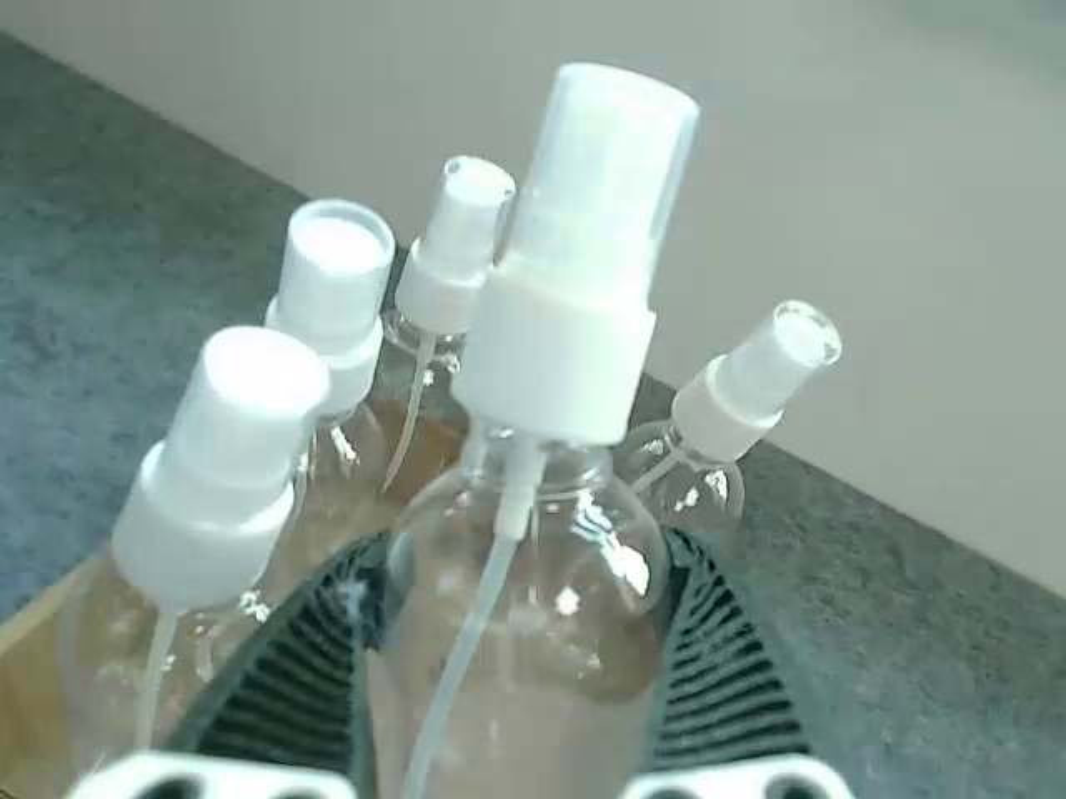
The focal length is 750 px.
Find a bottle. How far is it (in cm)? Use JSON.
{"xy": [142, 641], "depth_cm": 12.5}
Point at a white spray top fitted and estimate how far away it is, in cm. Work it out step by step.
Location: (202, 520)
Endpoints: (161, 606), (285, 335)
Span in pixels = √((285 − 161)² + (606 − 335)²) = 298 px
True span ≈ 4.6 cm
Distance from the camera = focal length × true span / span in pixels = 750 × 4.6 / 298 = 11.6 cm
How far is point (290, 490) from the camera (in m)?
0.117
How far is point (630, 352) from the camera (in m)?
0.097
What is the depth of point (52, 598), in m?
0.170
